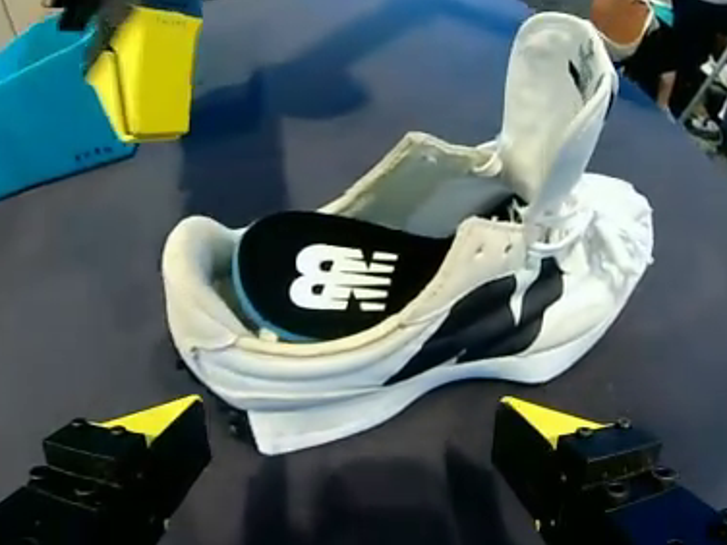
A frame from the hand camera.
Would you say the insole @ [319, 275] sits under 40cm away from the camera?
yes
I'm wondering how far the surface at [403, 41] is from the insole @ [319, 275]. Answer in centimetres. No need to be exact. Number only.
47
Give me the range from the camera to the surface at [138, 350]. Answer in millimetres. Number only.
238
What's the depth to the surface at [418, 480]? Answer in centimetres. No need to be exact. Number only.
19
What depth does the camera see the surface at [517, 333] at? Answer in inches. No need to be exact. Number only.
7
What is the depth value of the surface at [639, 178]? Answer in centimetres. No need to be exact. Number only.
31
